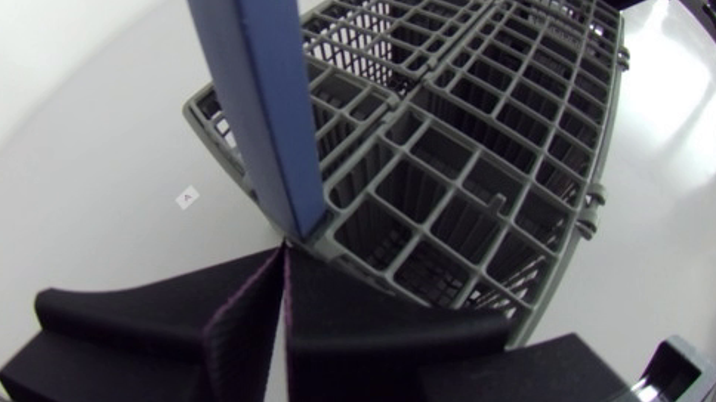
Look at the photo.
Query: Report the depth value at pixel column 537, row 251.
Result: 0.086 m
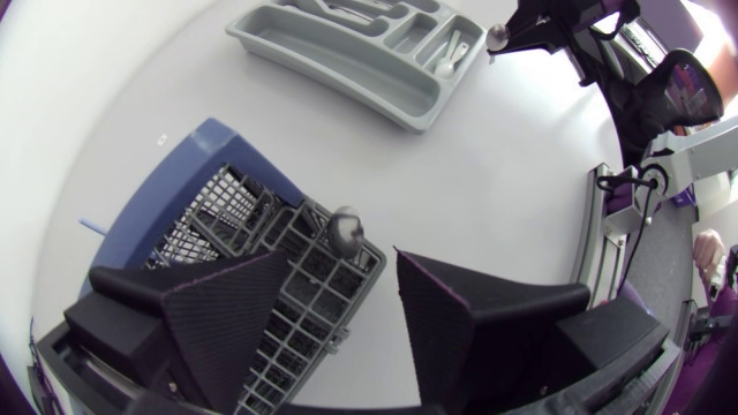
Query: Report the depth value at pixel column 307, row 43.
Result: 0.376 m
